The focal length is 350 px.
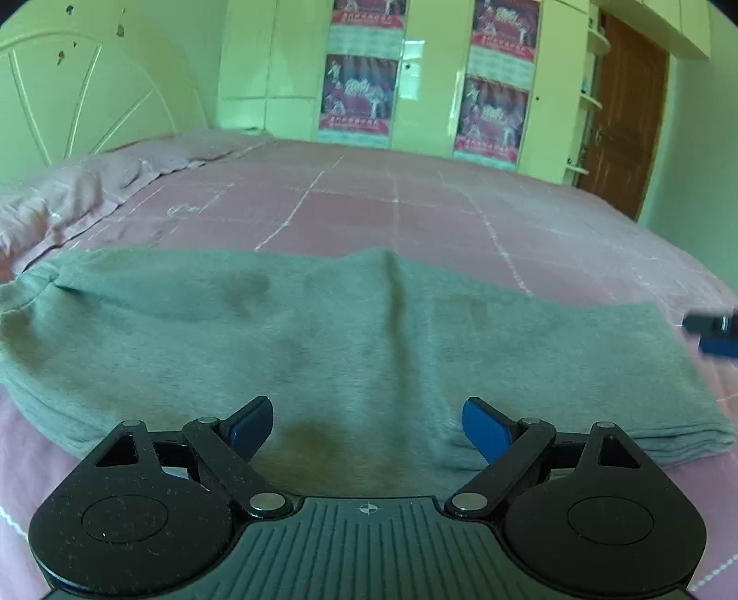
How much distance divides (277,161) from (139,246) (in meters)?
0.537

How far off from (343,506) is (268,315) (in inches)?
7.38

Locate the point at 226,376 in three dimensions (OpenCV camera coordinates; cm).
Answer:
(-7.9, 3.2, 18.1)

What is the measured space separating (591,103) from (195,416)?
8.358 ft

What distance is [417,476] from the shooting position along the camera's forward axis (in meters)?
0.141

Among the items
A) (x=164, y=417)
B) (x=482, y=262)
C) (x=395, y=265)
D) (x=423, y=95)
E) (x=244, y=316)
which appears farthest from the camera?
(x=423, y=95)

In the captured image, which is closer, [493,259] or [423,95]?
[493,259]

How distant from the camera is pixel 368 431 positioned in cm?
16.6

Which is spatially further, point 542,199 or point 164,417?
point 542,199

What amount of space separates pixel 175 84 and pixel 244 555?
5.369ft

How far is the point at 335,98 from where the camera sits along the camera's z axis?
1565 mm

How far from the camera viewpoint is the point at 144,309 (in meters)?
0.213

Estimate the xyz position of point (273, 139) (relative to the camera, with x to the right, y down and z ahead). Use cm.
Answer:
(-38.1, -72.2, 123.3)

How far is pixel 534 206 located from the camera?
70.1 cm

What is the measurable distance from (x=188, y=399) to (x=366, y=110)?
1.841 metres

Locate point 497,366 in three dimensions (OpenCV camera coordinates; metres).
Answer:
(0.085, 0.031, 0.218)

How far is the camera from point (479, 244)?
448mm

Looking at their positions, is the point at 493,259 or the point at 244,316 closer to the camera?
the point at 244,316

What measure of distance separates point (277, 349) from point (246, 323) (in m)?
0.034

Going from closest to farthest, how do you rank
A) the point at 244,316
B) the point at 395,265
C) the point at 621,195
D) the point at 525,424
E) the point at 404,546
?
the point at 404,546 < the point at 525,424 < the point at 244,316 < the point at 395,265 < the point at 621,195

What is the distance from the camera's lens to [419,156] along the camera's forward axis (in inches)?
44.19

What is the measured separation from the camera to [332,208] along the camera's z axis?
49.6cm

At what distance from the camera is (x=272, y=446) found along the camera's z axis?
150 mm
